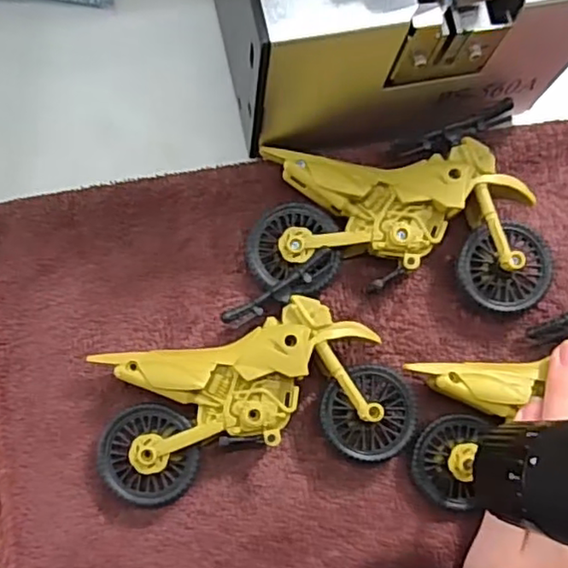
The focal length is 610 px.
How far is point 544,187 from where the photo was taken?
274mm

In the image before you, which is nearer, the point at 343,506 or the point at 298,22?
the point at 298,22

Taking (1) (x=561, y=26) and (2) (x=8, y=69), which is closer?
(1) (x=561, y=26)

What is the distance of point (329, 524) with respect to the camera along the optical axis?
23.1 centimetres

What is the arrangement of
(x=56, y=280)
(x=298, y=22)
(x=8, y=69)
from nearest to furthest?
(x=298, y=22), (x=56, y=280), (x=8, y=69)

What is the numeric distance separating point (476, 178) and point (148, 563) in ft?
0.641

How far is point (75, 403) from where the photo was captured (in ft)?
0.757

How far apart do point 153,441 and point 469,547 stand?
12.7 cm

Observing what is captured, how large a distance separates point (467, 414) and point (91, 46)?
0.224 meters

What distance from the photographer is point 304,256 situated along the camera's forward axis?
0.244 metres

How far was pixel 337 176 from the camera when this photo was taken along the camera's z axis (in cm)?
24.7

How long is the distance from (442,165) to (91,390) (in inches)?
6.45

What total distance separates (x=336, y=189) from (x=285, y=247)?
0.030 metres

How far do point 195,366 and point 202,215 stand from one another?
67 mm

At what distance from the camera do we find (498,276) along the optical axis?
25.4 cm

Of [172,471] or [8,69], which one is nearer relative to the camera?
[172,471]

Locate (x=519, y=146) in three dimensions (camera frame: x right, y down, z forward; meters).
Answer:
(0.101, -0.058, 0.277)

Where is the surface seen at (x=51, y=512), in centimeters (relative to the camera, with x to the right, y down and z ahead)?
(-8.7, 8.6, 21.8)

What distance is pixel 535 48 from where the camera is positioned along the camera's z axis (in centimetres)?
24.9

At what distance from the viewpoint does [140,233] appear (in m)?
0.251

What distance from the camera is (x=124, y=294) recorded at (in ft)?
0.806

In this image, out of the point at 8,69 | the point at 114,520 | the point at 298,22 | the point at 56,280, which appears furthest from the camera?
the point at 8,69

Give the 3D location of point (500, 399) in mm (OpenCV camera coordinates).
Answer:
(82, 44, 232)
